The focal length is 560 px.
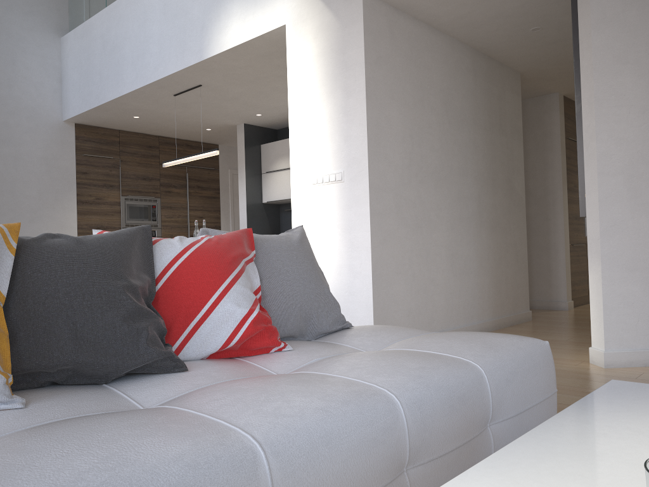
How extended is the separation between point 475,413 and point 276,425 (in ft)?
2.21

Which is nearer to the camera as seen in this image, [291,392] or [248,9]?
[291,392]

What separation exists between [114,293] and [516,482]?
108cm

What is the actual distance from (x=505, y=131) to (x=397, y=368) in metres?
4.43

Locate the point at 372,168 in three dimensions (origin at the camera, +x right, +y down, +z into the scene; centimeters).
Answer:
(32, -51, 381)

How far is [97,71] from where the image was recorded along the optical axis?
252 inches

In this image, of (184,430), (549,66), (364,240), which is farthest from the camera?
(549,66)

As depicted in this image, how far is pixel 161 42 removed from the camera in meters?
5.49

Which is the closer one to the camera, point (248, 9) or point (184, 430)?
point (184, 430)

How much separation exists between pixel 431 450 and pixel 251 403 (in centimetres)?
48

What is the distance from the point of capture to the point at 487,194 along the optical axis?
5.05 m

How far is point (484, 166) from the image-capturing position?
5.03 metres

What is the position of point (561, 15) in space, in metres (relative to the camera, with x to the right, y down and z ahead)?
(1.82, -1.75, 4.31)

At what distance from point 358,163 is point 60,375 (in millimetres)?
2780

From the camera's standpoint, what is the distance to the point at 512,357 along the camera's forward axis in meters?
1.73

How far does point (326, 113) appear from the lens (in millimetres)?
4031

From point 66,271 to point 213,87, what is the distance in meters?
4.77

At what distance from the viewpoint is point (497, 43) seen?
4852 mm

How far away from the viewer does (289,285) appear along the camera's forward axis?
6.47ft

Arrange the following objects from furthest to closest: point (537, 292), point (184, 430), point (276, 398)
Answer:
point (537, 292) > point (276, 398) > point (184, 430)

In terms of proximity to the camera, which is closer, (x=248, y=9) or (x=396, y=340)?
(x=396, y=340)

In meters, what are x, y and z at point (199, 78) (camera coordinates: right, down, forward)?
(-1.23, -1.63, 5.53)

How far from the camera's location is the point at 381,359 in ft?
5.08
